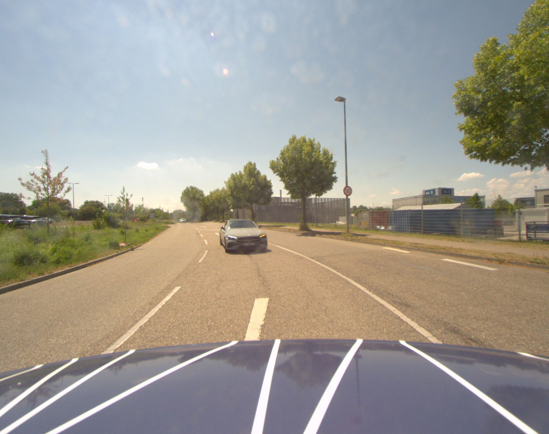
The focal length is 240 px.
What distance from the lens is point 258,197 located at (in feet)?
106

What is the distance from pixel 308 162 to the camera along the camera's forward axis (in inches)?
672

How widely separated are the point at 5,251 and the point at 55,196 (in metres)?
4.97

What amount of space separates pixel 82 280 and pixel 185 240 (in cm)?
1098

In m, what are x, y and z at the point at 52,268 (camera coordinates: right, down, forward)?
(-7.06, 1.65, 7.82)

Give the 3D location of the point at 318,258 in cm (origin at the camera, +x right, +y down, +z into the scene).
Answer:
(166, 157, 904)

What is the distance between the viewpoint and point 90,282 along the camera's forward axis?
683 cm

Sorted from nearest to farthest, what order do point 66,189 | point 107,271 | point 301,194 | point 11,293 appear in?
point 11,293
point 107,271
point 66,189
point 301,194

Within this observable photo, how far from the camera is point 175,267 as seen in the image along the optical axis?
27.5ft

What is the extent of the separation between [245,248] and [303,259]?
8.23 feet

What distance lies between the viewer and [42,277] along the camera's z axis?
6.80 metres

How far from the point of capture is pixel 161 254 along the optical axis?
11.8 metres

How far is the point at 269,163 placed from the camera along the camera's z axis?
64.5 ft

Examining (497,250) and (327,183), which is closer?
(497,250)

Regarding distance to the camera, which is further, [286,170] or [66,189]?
[286,170]

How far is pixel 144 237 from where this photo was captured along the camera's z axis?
18.7 metres

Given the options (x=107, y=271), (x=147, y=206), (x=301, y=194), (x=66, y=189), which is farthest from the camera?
(x=147, y=206)

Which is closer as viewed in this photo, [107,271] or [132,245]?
[107,271]

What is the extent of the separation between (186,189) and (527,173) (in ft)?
241

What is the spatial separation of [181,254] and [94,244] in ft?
16.2

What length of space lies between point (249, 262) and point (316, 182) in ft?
36.6

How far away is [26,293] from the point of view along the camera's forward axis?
605 centimetres

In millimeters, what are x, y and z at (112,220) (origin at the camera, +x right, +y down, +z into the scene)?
(-16698, 333, 25245)
